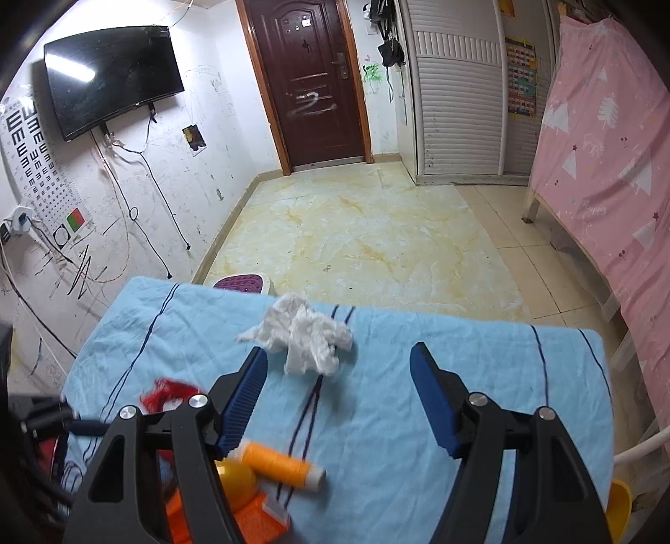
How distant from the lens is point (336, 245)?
4.890 ft

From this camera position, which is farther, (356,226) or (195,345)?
(356,226)

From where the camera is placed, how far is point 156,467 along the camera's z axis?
0.171 feet

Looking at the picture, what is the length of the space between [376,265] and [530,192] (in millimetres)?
1164

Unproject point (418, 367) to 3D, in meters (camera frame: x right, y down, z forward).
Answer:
(0.036, 0.036, 0.106)

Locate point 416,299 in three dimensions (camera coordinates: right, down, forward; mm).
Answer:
(369, 62, 1141)

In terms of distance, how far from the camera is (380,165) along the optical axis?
222.3 centimetres

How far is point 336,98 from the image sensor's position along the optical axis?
1.872 meters

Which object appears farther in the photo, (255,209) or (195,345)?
(255,209)

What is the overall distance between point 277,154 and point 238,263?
1.382 meters

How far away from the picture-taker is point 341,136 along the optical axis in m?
2.153

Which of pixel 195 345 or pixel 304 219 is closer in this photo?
pixel 195 345

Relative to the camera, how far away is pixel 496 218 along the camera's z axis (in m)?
1.447

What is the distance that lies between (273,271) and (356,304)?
1.763ft

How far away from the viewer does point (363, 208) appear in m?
1.733

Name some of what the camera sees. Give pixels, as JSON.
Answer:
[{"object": "orange thread spool", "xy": [281, 463]}, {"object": "pink-sheeted bed", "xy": [607, 168]}]

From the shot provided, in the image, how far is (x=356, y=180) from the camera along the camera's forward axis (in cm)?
206.1

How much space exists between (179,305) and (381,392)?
22.6 cm
